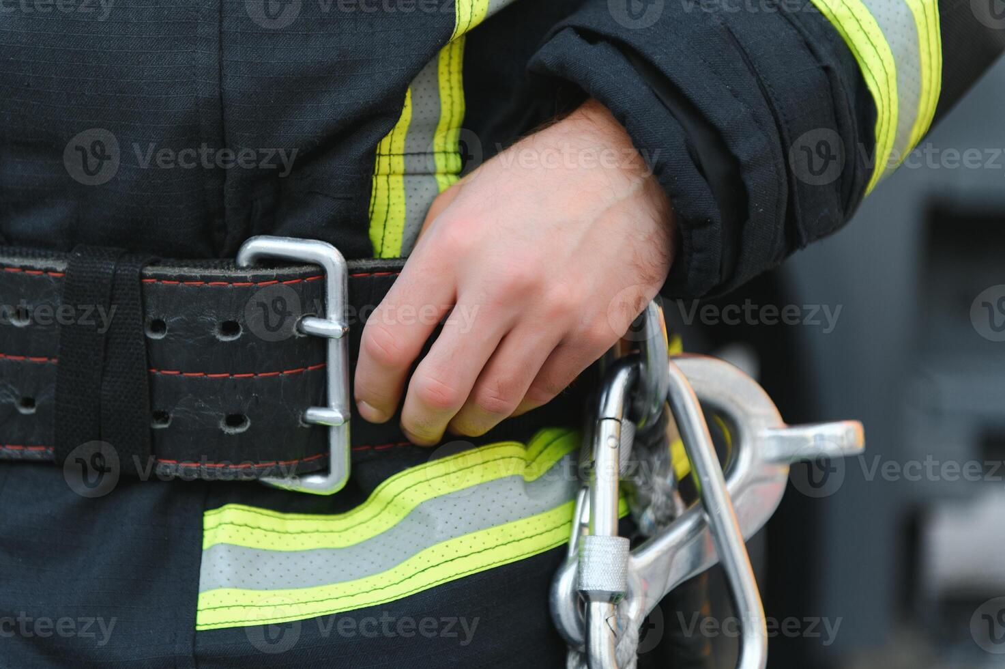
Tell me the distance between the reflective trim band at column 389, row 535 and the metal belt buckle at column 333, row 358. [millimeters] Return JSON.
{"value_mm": 77}

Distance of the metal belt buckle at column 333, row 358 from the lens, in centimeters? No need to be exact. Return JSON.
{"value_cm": 59}

